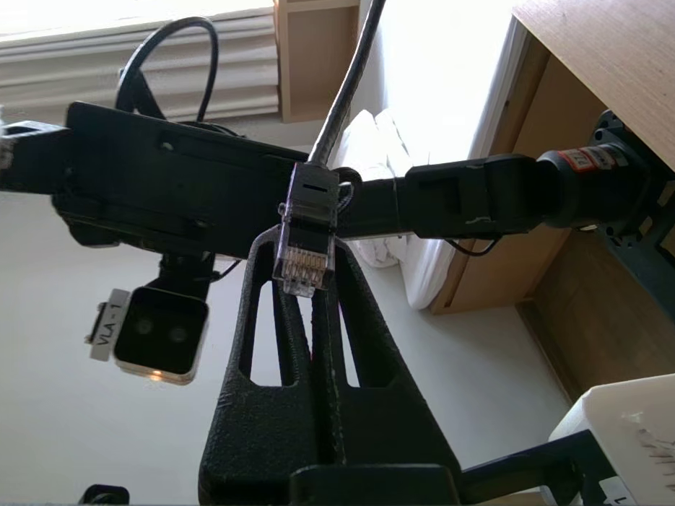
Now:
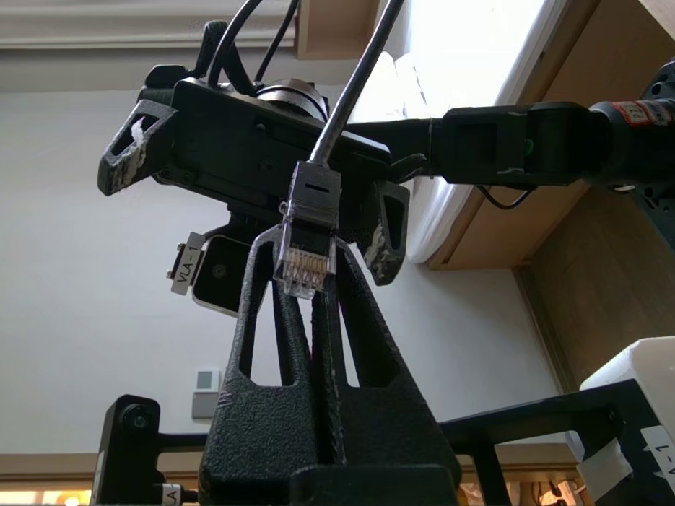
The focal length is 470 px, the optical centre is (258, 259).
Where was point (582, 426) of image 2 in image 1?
[552, 481]
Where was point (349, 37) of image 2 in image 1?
[329, 99]
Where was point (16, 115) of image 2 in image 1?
[18, 199]
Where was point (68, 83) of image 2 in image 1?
hidden
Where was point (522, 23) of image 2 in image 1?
[483, 76]
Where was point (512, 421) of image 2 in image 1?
[481, 481]
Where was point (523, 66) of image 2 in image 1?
[491, 114]
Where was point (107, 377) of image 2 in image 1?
[115, 453]
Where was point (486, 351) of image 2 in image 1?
[500, 394]
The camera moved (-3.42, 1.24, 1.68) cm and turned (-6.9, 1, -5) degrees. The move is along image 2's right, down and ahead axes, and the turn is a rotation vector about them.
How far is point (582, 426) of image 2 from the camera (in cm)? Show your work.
Match in image 1: (552, 481)
Lens distortion: small
With the camera's turn undone = (552, 481) rotated by (6.9, -1, 5) degrees = (510, 436)
Parallax in x = 510 − 582 = -72 px
Pixels from centre = 510 − 258 = 252 px
Depth = (focal length × move right − pixels from centre × move ahead) ÷ parallax = (470 × (-3.42) − 252 × 1.68) ÷ (-72) = (-1607.4 − 423.36) ÷ (-72) = -2030.76 ÷ (-72) = 28.2 cm
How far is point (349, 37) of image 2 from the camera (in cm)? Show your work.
Match in image 1: (329, 99)
Lens distortion: small
With the camera's turn undone = (329, 99) rotated by (6.9, -1, 5) degrees = (341, 40)
Parallax in x = 341 − 349 = -8 px, too small to triangulate
Depth ≈ 235.7 cm
